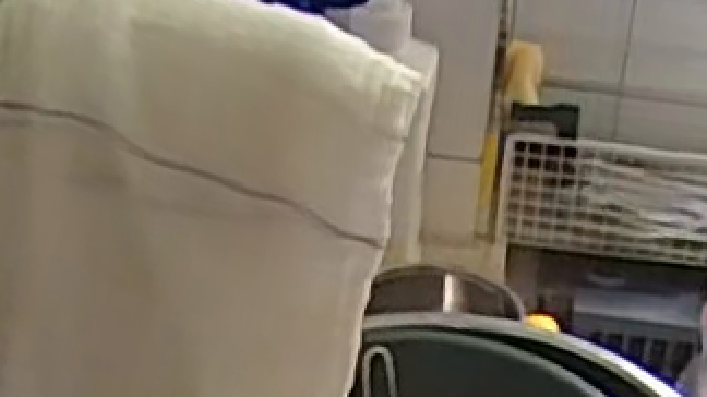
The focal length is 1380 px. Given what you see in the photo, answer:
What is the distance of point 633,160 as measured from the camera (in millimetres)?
1015

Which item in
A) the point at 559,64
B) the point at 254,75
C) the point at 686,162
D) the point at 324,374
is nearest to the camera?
the point at 254,75

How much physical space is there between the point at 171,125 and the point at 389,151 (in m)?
0.070

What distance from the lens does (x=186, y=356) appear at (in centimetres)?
47.4

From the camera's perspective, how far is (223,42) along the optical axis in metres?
0.439

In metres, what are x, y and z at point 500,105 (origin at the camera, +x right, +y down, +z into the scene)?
(0.106, -0.067, 0.989)

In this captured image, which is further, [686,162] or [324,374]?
[686,162]

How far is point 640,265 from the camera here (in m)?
1.054

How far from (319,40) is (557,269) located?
64.4 cm

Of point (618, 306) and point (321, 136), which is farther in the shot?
point (618, 306)

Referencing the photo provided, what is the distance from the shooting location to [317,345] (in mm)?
477

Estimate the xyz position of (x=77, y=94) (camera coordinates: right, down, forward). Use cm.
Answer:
(-8.7, -3.3, 44.5)

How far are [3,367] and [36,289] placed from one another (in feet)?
0.102

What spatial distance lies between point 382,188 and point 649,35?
2.253 ft

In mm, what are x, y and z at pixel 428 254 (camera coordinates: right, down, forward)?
(58, 43, 1054)

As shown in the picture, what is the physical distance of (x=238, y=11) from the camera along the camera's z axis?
0.449 m

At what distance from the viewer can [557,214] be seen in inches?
41.34

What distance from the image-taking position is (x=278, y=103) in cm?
44.1

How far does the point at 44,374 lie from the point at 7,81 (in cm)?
9.9

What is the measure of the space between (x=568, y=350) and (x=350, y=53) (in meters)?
0.410

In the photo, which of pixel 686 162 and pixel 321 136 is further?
pixel 686 162

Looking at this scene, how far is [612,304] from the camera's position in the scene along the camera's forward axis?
1046mm

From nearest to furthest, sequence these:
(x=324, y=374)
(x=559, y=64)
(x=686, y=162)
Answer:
1. (x=324, y=374)
2. (x=686, y=162)
3. (x=559, y=64)
